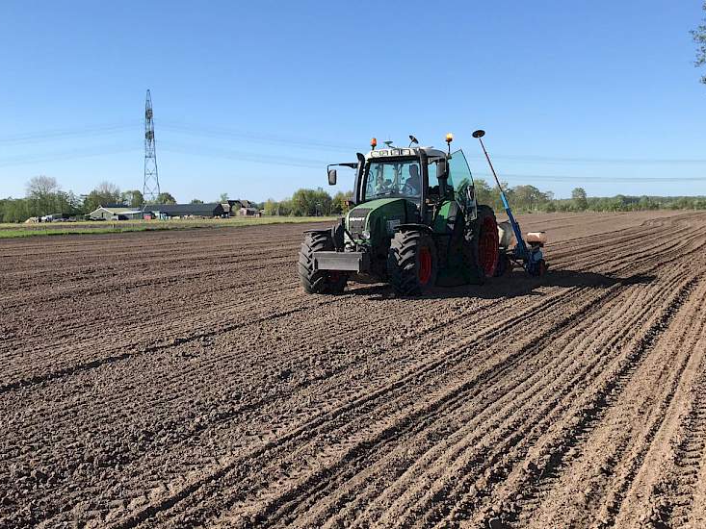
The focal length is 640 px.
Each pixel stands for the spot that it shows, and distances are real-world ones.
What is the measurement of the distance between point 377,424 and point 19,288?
8.89 meters

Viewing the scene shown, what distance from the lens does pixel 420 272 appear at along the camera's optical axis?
30.5 feet

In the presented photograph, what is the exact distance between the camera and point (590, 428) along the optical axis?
4.27 m

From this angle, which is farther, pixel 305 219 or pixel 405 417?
pixel 305 219

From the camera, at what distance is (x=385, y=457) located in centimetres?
376

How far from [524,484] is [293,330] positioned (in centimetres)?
403

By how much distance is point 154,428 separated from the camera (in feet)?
13.6

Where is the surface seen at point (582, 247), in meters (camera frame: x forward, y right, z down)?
(19.81, 6.87, -0.51)

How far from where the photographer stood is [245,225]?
149ft

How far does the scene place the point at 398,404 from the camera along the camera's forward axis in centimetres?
468

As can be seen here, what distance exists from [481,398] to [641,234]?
24.3 meters

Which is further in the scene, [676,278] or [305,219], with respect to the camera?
[305,219]

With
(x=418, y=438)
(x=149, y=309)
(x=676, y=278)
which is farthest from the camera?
(x=676, y=278)

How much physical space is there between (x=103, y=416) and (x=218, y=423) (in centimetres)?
82

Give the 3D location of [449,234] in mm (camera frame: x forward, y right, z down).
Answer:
(10084, 1484, -470)

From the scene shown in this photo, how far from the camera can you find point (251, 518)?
9.99ft

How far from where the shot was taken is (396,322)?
24.7ft

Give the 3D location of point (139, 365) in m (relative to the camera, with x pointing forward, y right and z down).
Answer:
(5.67, -1.91, 0.90)

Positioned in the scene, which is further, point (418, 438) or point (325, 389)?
point (325, 389)

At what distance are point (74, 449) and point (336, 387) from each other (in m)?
2.01

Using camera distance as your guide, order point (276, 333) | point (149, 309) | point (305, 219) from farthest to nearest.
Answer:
point (305, 219)
point (149, 309)
point (276, 333)

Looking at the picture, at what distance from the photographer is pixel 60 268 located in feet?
45.9

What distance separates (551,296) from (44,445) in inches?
293
